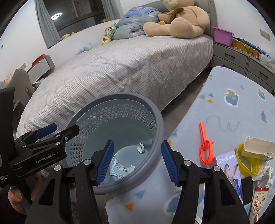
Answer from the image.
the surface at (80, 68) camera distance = 48.8 cm.
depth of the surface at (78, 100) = 34.0 cm.
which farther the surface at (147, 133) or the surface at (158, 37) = The surface at (158, 37).
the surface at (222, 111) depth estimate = 20.4 cm.
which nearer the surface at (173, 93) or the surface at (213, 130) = The surface at (213, 130).
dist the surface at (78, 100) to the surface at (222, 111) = 45.8 cm.
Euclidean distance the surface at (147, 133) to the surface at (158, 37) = 80.9 cm.
